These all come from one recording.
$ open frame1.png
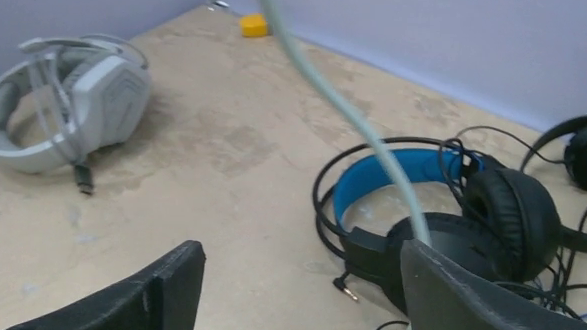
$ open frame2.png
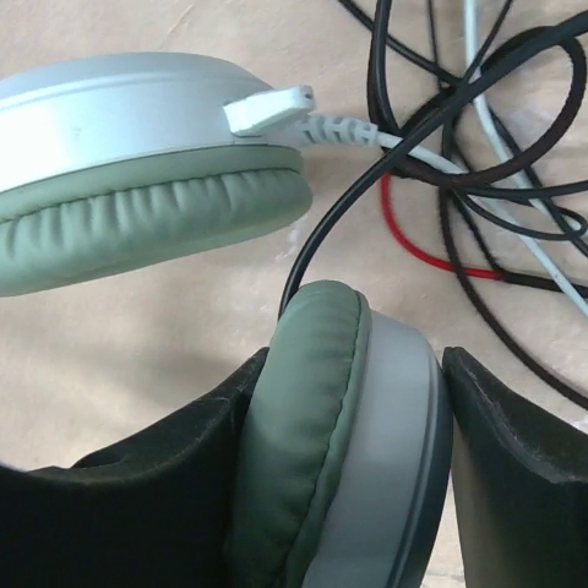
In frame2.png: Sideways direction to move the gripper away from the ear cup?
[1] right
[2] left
1
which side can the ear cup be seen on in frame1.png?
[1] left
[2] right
2
